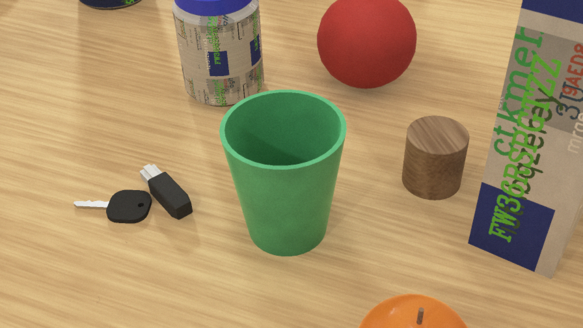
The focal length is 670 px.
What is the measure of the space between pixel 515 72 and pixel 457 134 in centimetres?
10.8

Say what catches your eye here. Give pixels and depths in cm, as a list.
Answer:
- cup (288, 191): 36.5 cm
- key (122, 206): 44.6 cm
- cylinder (434, 157): 42.1 cm
- plug (166, 192): 44.0 cm

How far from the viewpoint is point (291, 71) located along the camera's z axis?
22.23 inches

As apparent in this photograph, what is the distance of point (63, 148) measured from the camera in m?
0.498

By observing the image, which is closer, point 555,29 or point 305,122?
point 555,29

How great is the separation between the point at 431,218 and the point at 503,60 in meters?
0.204

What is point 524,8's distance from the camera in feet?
1.006

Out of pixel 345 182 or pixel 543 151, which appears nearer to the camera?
pixel 543 151

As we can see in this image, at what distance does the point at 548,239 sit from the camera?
1.242 feet

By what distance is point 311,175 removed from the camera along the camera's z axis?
0.360m

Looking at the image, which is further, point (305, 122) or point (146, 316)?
point (305, 122)

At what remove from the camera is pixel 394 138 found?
496mm

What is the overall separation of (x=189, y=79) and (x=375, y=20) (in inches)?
5.86

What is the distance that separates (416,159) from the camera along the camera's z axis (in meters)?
0.431

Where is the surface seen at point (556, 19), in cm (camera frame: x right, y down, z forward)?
(12.0, -6.5, 30.1)

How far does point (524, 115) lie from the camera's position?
13.37 inches

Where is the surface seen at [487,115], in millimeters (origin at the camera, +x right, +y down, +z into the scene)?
(151, -37, 513)

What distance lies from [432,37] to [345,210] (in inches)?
9.13
